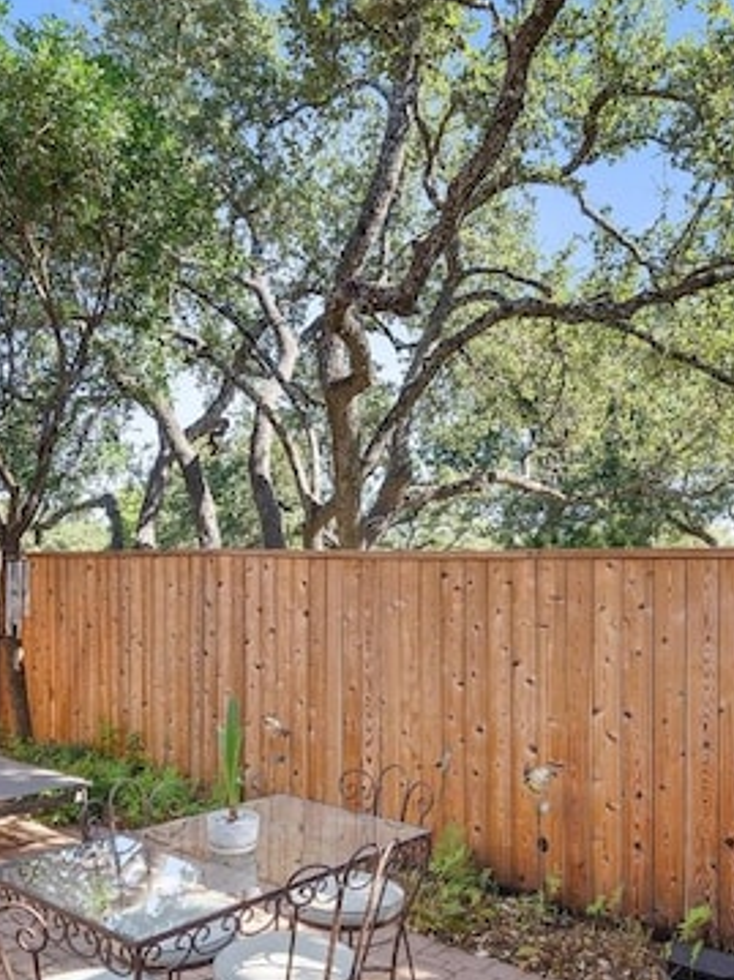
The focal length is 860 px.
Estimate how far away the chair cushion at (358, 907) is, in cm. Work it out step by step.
Edge pixels: (302, 908), (406, 906)
True size ≈ 37.9 cm
Size in pixels = √((406 − 302)² + (908 − 906)²) = 104 px
Depth = focal length × true size ÷ size in pixels = 860 × 37.9 ÷ 104 = 313.4 cm
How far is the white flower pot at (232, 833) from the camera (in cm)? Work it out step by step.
Edge pixels: (205, 830), (260, 830)
True size ≈ 21.4 cm
Size in pixels = 260 − 205 = 55 px
Depth = focal length × true size ÷ size in pixels = 860 × 21.4 ÷ 55 = 334.6 cm
